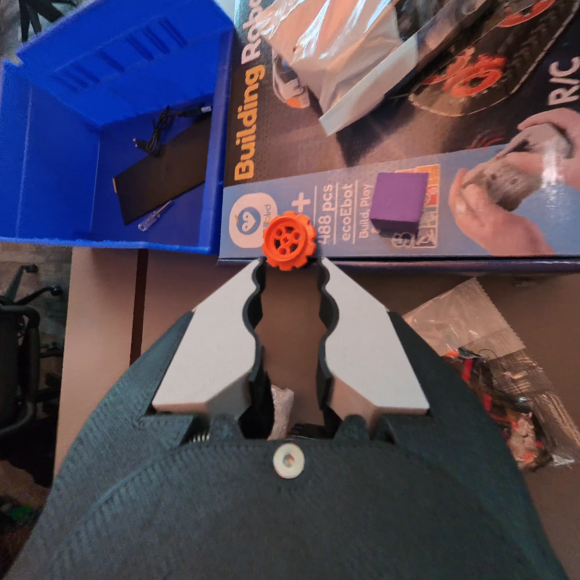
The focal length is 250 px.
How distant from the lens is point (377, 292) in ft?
0.683

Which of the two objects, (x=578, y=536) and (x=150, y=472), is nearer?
(x=150, y=472)

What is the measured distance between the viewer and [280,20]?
15.9 cm

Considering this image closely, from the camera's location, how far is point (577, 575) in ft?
0.506

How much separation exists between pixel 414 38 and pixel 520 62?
0.194 feet

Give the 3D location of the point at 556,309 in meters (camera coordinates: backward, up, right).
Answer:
(-0.161, -0.013, 0.174)

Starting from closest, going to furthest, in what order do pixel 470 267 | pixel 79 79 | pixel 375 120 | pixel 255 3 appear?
pixel 470 267, pixel 375 120, pixel 255 3, pixel 79 79

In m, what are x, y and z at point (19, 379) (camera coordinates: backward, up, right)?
(-1.019, -0.358, -1.081)

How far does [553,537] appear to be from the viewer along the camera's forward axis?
0.523 feet

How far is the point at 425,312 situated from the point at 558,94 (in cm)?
13.5

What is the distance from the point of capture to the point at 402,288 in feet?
0.657

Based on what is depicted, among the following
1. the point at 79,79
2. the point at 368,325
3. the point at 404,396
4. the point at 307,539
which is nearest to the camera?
the point at 307,539

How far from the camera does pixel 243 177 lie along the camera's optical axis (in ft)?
0.653

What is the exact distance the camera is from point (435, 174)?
5.58 inches

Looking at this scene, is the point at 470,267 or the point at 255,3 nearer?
the point at 470,267

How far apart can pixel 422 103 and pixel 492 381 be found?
18.5 centimetres

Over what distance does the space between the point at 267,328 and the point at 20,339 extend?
1.337 m

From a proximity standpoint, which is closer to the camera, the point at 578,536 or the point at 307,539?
the point at 307,539

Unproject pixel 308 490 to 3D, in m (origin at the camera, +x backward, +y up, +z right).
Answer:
(-0.046, -0.036, 0.003)

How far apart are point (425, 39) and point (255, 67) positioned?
0.417 ft

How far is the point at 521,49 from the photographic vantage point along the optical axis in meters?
0.126

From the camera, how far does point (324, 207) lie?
0.170 metres

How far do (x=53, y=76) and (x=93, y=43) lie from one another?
0.098m
